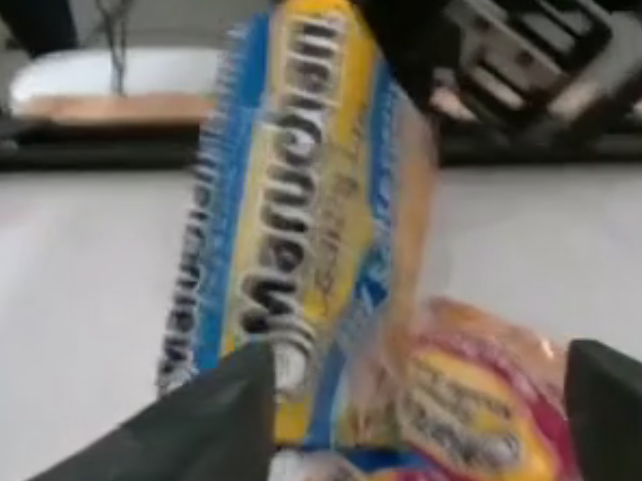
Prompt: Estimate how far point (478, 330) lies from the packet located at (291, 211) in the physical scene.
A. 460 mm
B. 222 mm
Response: B

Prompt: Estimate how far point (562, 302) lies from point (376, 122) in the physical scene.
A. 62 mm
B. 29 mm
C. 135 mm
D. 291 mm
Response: D

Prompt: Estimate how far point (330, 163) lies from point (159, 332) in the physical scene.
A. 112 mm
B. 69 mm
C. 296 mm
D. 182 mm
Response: C

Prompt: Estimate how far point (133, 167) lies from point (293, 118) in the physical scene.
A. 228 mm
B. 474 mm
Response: B

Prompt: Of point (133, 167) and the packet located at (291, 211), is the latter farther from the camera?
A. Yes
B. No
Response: B

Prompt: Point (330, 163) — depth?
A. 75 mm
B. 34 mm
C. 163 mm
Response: C

